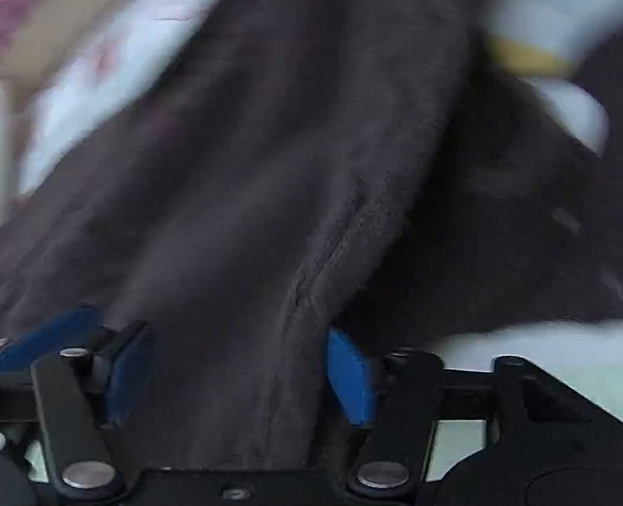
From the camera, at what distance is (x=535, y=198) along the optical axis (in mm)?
155

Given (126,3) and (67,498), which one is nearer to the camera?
(67,498)

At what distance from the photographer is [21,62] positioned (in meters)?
0.57

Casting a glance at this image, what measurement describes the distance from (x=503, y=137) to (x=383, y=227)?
0.198 feet

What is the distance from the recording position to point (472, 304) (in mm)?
158

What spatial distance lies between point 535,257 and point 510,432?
0.315 feet

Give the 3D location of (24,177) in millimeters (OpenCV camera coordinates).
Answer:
(-372, -95, 568)

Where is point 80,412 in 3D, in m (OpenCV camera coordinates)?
(-0.034, 0.025, 0.068)

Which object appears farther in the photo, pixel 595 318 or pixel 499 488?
pixel 595 318

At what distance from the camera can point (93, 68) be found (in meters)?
0.50

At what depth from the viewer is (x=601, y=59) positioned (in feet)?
0.54

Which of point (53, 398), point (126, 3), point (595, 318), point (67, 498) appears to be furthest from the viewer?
point (126, 3)

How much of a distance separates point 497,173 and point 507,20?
0.275 feet

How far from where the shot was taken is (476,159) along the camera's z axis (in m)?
0.17

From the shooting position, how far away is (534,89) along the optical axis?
176mm

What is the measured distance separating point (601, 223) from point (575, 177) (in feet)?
0.06

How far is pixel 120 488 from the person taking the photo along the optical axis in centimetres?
5.4
